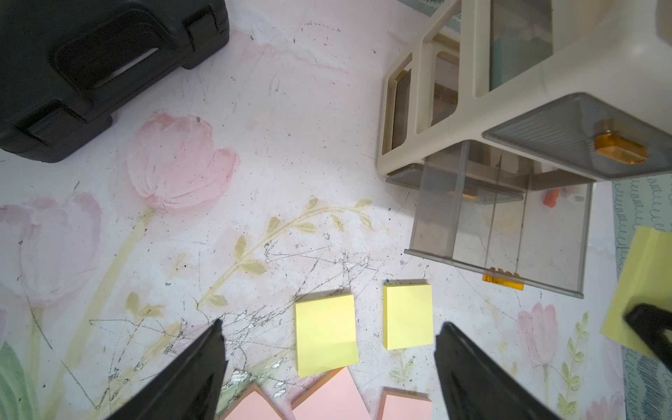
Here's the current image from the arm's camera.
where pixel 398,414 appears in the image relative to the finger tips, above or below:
Below.
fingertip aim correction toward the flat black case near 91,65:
Left 9.1 in, up 3.8 in.
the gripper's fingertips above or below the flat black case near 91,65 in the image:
Below.
